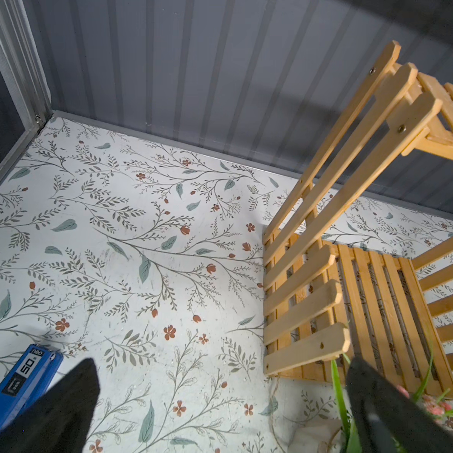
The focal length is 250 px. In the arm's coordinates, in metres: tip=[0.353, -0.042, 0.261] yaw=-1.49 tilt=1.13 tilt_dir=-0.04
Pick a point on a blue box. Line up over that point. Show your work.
Blue box: at (16, 391)
Going straight down, the gripper lands at: (167, 408)
Gap right in the picture ~ -0.143 m
Gap up in the picture ~ 0.008 m
Picture right, in the arm's axes = (cos(yaw), sin(yaw)) = (cos(-1.49), sin(-1.49)) = (0.081, -0.997)
Picture up, in the arm's axes = (-sin(yaw), cos(yaw)) = (0.997, 0.081)
Move = gap right * picture right + gap up * picture up = -0.143 * (0.081, -0.997) + 0.008 * (0.997, 0.081) = (-0.004, 0.143) m
Target = tip + move = (0.353, -0.042) + (-0.004, 0.143) = (0.349, 0.101) m
Length of the move = sqrt((-0.004)**2 + 0.143**2) = 0.143 m
Lined up before the move (within 0.02 m)? 0.143 >= 0.02, so no
